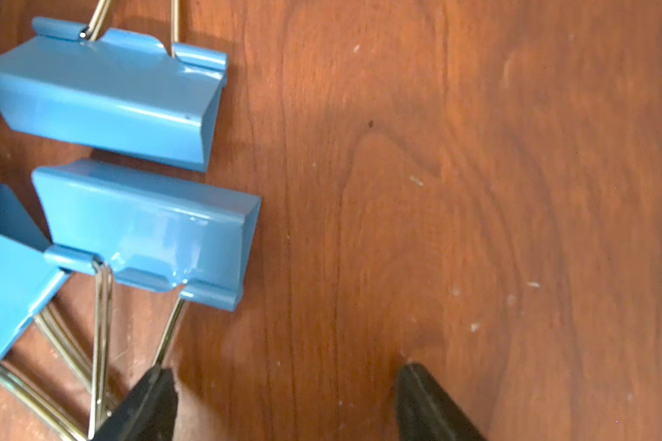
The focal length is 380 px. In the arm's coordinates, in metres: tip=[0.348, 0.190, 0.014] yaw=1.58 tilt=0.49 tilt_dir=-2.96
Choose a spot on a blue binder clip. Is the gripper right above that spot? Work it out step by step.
Blue binder clip: pixel (89, 88)
Spot straight below the gripper: (292, 381)
Gap right in the picture ≈ -0.045 m
Gap up in the picture ≈ 0.068 m
Picture right, in the arm's axes = (cos(yaw), sin(yaw)) = (cos(1.58), sin(1.58)) = (-0.009, 1.000)
Picture up, in the arm's axes = (-sin(yaw), cos(yaw)) = (-1.000, -0.009)
Move = gap right × picture right + gap up × picture up = -0.045 × (-0.009, 1.000) + 0.068 × (-1.000, -0.009) = (-0.068, -0.046) m
Goal = tip + move = (0.348, 0.190) + (-0.068, -0.046) = (0.280, 0.144) m
Distance to move = √((-0.068)² + (-0.046)²) = 0.082 m
Lined up (within 0.02 m)? 0.082 ≥ 0.02, so no
